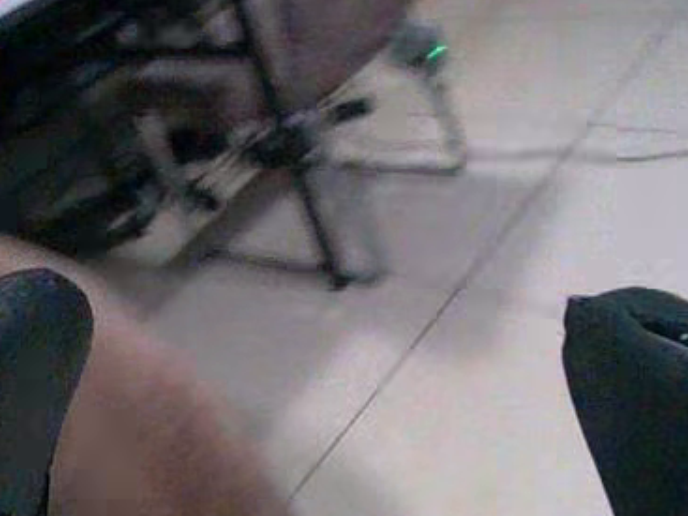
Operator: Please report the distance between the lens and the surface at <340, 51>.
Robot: Approx. 1.131 m
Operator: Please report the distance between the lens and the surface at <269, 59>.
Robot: Approx. 1.074 m
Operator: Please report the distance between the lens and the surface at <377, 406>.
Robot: Approx. 1.105 m
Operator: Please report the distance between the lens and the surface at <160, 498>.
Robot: Approx. 0.405 m
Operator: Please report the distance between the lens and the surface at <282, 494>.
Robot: Approx. 0.476 m
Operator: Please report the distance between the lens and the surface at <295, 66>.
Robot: Approx. 1.083 m
